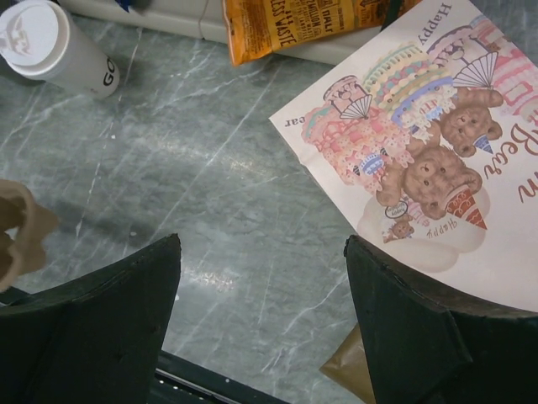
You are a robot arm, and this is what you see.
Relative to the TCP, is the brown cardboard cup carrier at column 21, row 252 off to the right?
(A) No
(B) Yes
A
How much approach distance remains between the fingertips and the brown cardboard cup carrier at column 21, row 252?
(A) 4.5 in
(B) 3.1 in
B
